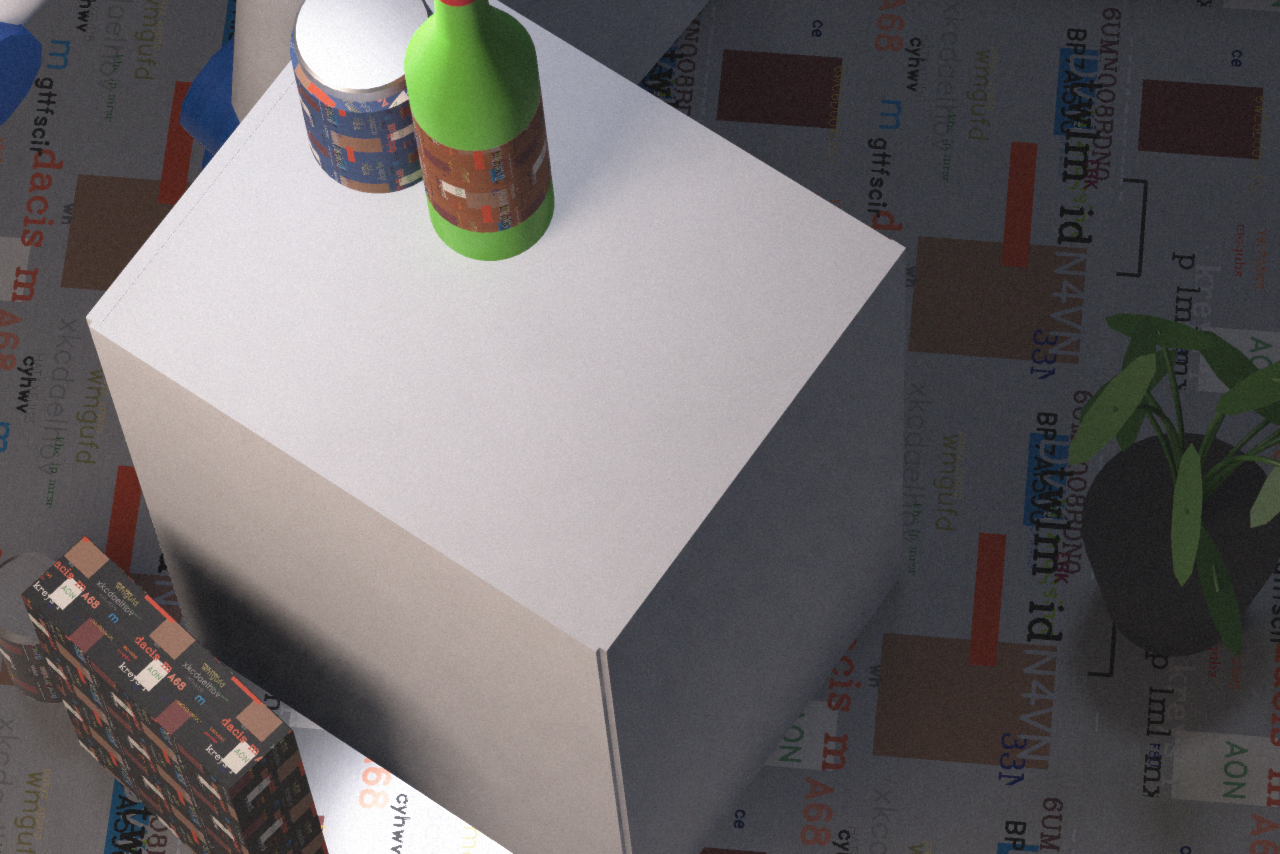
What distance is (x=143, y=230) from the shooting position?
12.615ft

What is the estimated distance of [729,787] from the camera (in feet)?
11.859

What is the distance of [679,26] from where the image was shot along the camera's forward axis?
3.874 m

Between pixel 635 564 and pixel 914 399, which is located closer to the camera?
pixel 635 564

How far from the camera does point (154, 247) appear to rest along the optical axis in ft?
10.668

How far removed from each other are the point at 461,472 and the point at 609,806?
1.024 ft

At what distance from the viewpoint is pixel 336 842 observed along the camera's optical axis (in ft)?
12.005

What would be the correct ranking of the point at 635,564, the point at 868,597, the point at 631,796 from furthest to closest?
the point at 868,597 → the point at 631,796 → the point at 635,564

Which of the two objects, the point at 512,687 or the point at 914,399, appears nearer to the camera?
the point at 512,687

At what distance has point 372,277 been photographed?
10.625 ft

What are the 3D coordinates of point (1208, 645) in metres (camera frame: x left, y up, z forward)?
(-0.386, -0.148, 3.675)

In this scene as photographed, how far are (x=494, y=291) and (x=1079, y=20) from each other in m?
0.792

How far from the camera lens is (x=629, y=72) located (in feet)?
12.601

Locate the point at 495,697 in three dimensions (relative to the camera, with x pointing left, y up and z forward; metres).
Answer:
(0.090, -0.168, 3.354)

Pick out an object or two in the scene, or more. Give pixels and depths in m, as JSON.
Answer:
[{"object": "box", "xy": [169, 714], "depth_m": 3.399}]

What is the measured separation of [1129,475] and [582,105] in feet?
1.774

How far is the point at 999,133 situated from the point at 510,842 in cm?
63.4

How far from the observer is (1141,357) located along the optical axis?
3355 millimetres
